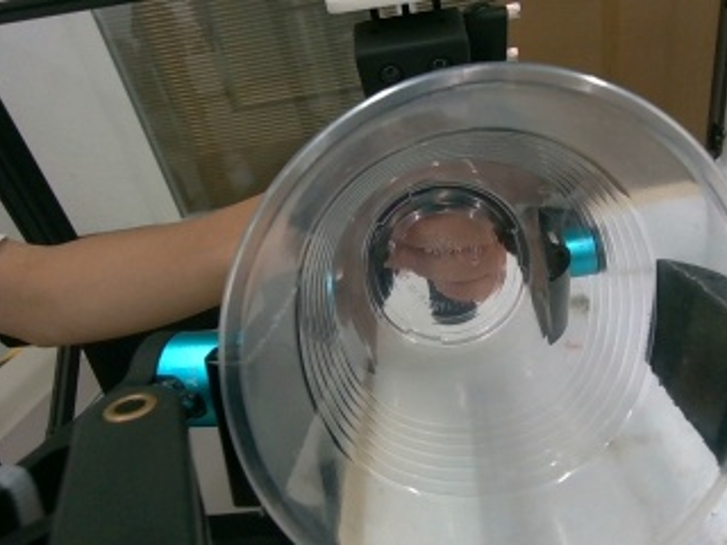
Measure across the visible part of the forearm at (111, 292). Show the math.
Physical span ≈ 7.9 cm
Edge pixels: (102, 234), (119, 335)
Span in the image = √((119 - 102)² + (335 - 234)²) = 102 px
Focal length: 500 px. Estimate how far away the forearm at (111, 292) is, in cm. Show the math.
Depth = focal length · physical span / span in the image = 500 · 7.9 / 102 = 38.7 cm
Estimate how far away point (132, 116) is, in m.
2.247
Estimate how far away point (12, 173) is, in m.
1.148
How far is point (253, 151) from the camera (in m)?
2.381
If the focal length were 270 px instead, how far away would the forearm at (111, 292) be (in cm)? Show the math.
Depth = focal length · physical span / span in the image = 270 · 7.9 / 102 = 20.9 cm
